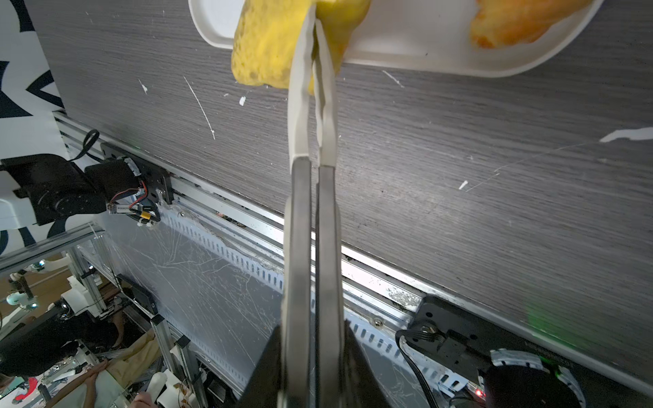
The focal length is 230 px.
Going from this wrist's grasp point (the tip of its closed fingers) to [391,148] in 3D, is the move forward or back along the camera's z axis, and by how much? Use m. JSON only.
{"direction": "forward", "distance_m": 0.104}

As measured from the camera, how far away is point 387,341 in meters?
0.28

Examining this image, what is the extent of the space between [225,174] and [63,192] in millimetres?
226

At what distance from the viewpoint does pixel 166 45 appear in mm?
281

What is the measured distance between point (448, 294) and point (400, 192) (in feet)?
0.35

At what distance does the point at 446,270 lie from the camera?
21.5 centimetres

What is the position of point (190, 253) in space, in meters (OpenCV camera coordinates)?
(-0.237, 0.086, 0.445)

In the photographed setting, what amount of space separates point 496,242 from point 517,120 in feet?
0.29

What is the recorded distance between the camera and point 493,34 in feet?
0.42

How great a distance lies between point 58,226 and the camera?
23.47 inches

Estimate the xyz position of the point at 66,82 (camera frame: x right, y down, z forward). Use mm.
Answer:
(-476, -226, 440)

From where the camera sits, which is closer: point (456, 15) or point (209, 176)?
point (456, 15)

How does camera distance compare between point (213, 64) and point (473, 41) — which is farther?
point (213, 64)

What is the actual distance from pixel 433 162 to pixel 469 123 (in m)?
0.03

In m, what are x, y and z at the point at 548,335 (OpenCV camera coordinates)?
(0.200, 0.102, 0.192)

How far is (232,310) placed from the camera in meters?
0.45

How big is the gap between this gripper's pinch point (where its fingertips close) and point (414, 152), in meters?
0.16

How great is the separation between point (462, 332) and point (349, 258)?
127 mm

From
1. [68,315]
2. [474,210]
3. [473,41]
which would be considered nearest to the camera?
[473,41]

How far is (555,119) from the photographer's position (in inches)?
5.69

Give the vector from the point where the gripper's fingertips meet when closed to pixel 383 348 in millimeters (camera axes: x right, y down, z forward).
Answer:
(91, 118, 194)

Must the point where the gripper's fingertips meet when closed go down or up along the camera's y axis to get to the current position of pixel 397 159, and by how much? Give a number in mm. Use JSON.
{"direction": "up", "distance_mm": 89}

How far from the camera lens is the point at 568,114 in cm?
14.1

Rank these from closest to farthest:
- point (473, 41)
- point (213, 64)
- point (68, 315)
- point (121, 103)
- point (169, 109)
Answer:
point (473, 41), point (213, 64), point (169, 109), point (121, 103), point (68, 315)

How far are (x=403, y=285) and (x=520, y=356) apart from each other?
105 millimetres

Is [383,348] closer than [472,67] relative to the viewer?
No

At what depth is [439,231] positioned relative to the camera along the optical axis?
8.07 inches
